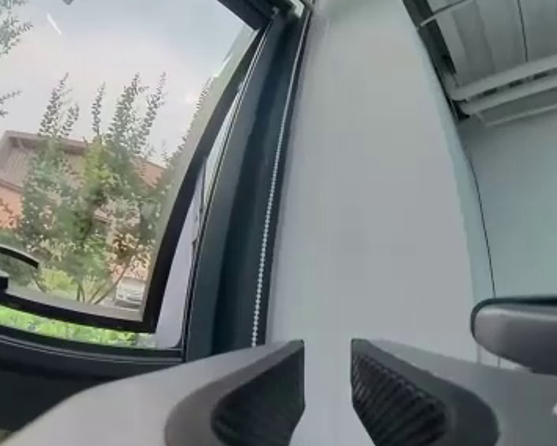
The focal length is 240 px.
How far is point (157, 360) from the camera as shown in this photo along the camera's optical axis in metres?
0.23

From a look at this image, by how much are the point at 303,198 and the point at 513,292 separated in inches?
61.56

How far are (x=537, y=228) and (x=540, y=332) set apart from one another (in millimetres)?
1723

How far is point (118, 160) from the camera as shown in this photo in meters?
0.40

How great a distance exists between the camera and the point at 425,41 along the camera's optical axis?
116.3cm

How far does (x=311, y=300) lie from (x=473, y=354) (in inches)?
6.14

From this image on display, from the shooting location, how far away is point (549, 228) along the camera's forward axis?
867mm

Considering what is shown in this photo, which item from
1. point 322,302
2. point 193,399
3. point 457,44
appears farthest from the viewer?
point 457,44

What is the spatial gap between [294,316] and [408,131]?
22.9 cm

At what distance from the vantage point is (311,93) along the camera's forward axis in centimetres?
37.2

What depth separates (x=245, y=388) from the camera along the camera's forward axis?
7.1 centimetres

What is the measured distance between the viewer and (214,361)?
0.08m

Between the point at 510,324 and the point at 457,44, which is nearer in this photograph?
the point at 510,324

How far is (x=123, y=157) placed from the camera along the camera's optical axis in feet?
1.33

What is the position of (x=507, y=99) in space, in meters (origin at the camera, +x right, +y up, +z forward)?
(1.543, 0.905, 1.060)

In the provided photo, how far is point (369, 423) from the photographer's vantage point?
0.261 feet

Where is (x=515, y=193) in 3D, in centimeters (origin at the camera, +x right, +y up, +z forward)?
(156.2, 21.1, 108.9)

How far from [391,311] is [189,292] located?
231mm

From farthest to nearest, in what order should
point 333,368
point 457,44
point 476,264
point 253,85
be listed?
point 457,44, point 253,85, point 333,368, point 476,264

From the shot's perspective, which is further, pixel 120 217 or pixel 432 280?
pixel 120 217

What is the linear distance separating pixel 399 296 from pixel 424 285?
2.3 centimetres

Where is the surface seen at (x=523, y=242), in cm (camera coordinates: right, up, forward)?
(149.8, -12.1, 98.2)
